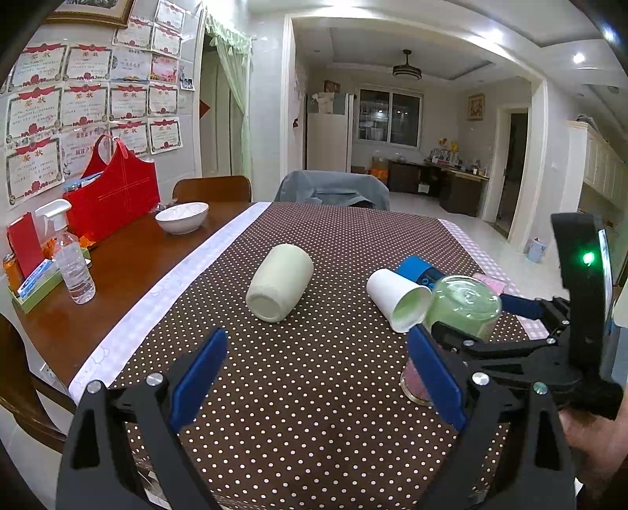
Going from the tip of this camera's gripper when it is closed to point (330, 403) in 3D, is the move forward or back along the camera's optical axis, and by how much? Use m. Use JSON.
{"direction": "forward", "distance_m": 0.089}

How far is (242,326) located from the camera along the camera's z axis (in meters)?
0.313

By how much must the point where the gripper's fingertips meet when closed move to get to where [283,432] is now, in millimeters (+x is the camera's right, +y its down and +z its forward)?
(-31, 128, 56)

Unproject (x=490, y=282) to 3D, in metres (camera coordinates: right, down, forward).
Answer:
(0.305, 0.035, 0.342)

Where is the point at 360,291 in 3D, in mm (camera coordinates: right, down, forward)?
(75, 49, 401)

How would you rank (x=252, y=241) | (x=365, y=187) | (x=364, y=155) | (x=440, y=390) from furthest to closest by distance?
(x=364, y=155) → (x=365, y=187) → (x=252, y=241) → (x=440, y=390)

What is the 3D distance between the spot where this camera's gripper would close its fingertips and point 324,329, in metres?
0.198

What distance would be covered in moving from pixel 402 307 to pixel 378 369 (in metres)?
0.098

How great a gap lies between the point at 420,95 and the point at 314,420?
5.369 meters

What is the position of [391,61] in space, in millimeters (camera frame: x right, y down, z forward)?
(1327, -3577, 3004)

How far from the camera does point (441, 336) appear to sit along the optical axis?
156 mm

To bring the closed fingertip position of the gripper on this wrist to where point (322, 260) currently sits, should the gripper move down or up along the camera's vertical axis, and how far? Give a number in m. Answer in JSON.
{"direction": "up", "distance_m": 0.038}

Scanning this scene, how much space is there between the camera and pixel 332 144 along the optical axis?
3.527 meters

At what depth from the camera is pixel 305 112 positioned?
3.333 metres

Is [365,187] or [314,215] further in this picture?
[365,187]

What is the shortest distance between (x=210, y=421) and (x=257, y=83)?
2.689 meters

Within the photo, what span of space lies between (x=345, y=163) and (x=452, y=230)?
3293mm

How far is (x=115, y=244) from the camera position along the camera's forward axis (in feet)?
1.687

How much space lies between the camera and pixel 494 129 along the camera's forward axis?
266.0cm

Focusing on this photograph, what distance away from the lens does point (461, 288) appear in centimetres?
18.2

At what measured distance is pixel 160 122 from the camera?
3.080 ft

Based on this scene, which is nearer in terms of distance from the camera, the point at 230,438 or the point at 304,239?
the point at 230,438

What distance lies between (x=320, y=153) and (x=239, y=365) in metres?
3.865

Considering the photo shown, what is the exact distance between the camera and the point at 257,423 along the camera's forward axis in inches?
7.68

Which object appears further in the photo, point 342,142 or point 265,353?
point 342,142

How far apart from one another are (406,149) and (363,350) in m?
5.002

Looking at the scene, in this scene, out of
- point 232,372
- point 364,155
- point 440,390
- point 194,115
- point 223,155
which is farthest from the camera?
point 364,155
